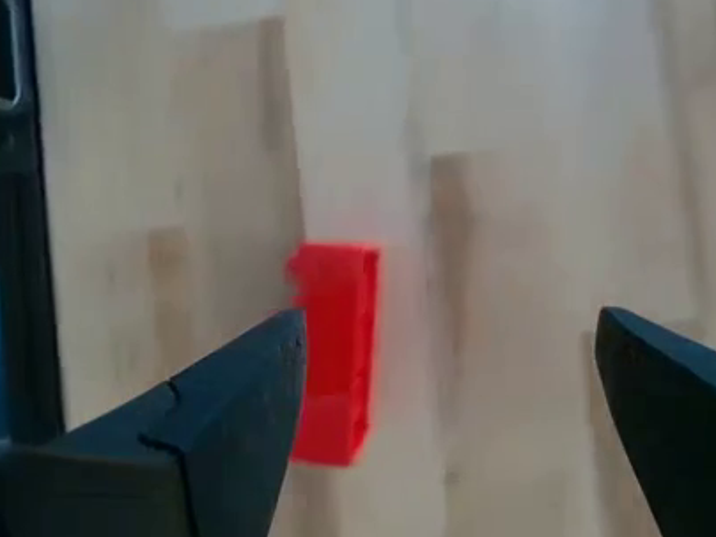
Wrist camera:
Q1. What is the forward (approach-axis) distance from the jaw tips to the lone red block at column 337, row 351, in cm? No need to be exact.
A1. Around 5cm forward.

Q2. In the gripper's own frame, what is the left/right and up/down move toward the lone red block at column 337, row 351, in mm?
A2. It's 29mm to the left and 33mm down.

